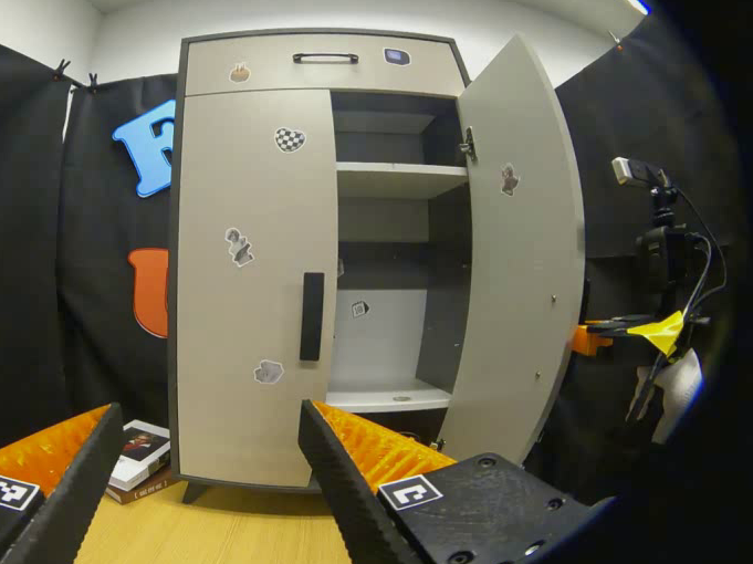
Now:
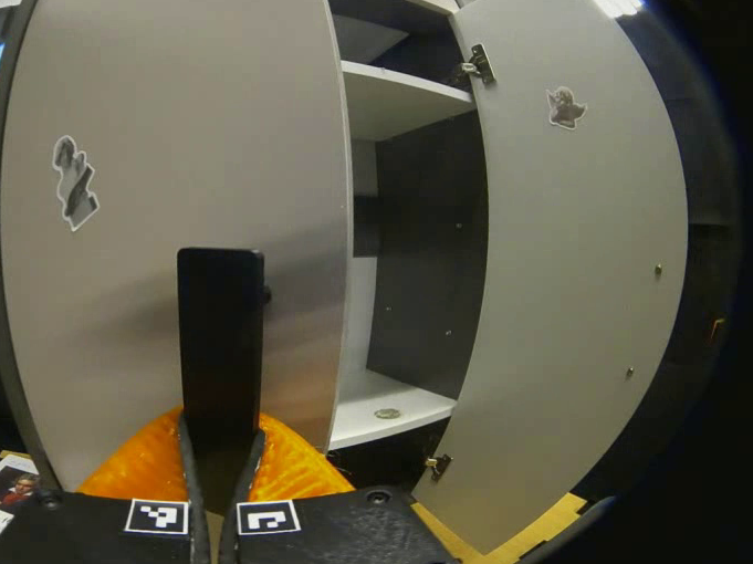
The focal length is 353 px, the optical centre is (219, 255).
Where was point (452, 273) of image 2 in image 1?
[456, 298]
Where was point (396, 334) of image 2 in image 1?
[432, 346]
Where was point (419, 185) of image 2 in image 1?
[443, 236]
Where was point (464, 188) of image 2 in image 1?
[463, 240]
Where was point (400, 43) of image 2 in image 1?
[432, 122]
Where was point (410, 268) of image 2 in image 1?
[438, 295]
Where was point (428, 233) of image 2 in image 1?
[447, 271]
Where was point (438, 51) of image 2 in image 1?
[450, 140]
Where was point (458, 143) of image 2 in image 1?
[461, 208]
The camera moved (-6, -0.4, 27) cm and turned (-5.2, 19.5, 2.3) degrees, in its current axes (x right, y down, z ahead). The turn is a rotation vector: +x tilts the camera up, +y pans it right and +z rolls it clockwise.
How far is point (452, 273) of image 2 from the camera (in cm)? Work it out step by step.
Same point in image 1: (456, 298)
Lens distortion: too large to triangulate
Estimated depth ≈ 36.0 cm
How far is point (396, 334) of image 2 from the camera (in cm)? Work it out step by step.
Same point in image 1: (432, 346)
Lens distortion: too large to triangulate
Estimated depth ≈ 47.7 cm
